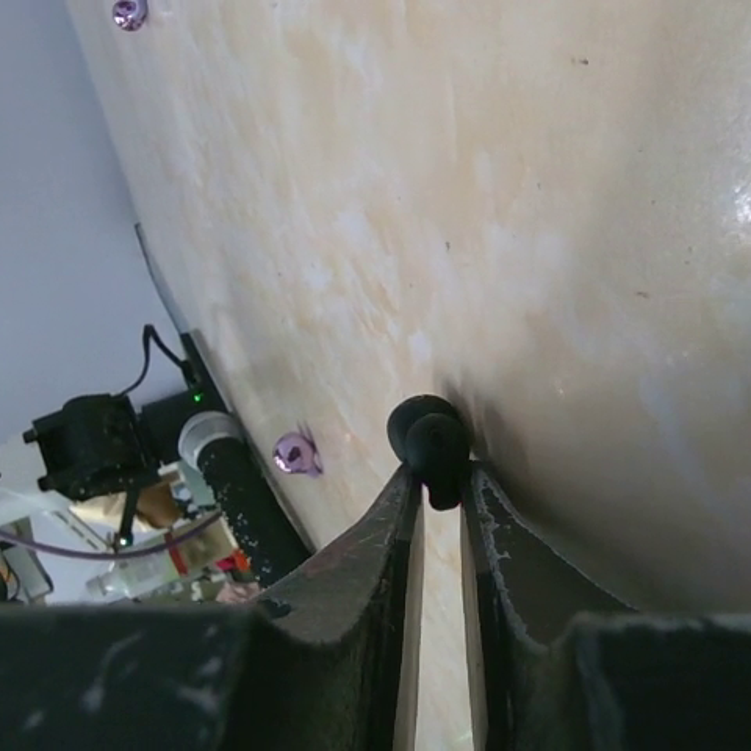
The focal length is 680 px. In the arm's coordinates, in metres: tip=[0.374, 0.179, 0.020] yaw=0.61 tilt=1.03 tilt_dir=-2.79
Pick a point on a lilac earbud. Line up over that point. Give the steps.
Lilac earbud: at (294, 449)
Going straight down, the gripper lands at: (471, 462)
Offset right in the image ≈ -0.145 m
Offset up in the image ≈ -0.111 m
Image right, in the arm's axes = (cos(yaw), sin(yaw)) = (cos(0.61), sin(0.61)) = (0.820, 0.573)
Image up, in the arm's axes = (-sin(yaw), cos(yaw)) = (-0.573, 0.820)
Move = offset right × image right + offset up × image up = -0.145 × (0.820, 0.573) + (-0.111) × (-0.573, 0.820) = (-0.055, -0.174) m
New position = tip + move = (0.374, 0.179) + (-0.055, -0.174) = (0.319, 0.005) m
Length of the move = √((-0.055)² + (-0.174)²) = 0.182 m
Lined up already (within 0.02 m)? 0.182 ≥ 0.02, so no
